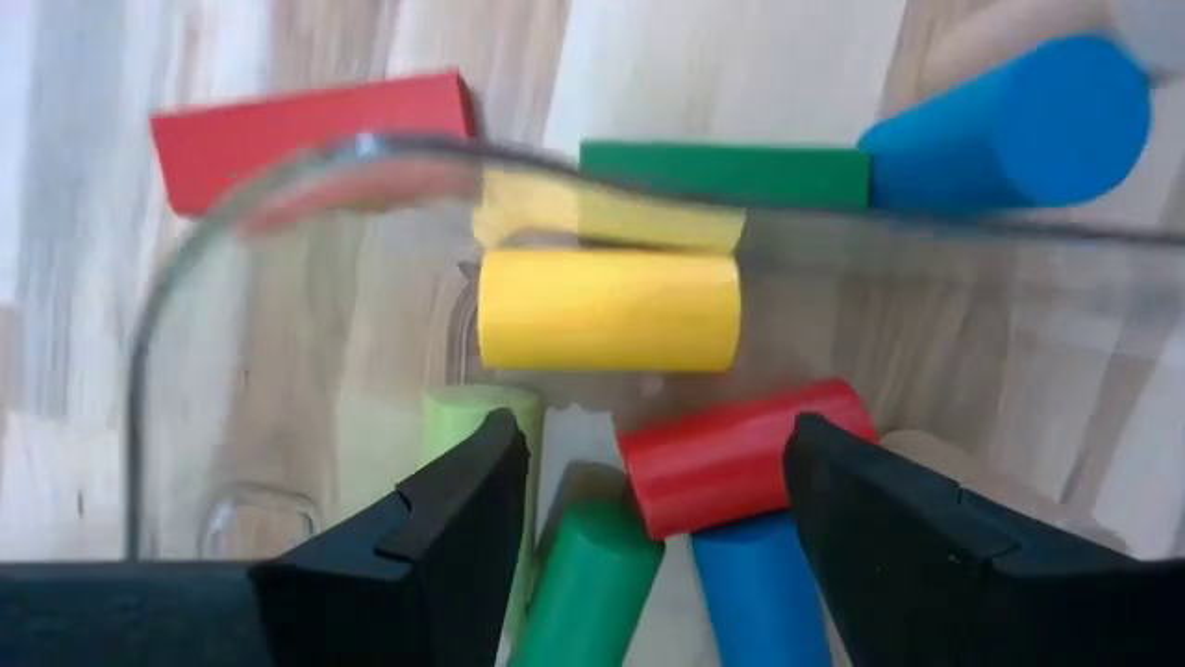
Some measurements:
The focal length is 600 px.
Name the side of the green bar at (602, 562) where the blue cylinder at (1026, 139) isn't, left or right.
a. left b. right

a

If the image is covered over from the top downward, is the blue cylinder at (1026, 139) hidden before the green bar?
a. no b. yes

b

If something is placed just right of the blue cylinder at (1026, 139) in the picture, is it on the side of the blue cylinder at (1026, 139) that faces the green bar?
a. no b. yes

a

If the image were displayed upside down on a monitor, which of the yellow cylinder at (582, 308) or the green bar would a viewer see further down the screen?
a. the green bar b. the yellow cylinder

b

